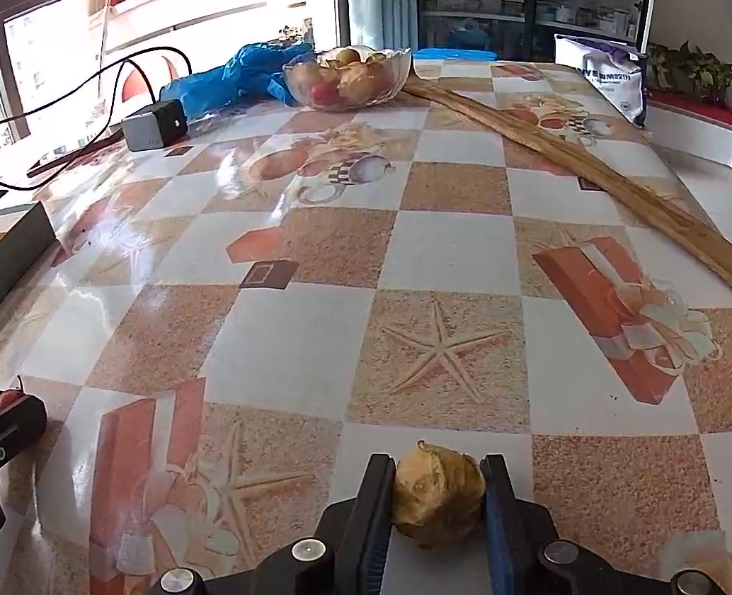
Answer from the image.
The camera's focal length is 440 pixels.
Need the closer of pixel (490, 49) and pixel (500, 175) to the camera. pixel (500, 175)
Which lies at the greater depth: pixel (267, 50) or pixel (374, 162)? pixel (267, 50)
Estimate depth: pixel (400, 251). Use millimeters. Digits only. 204
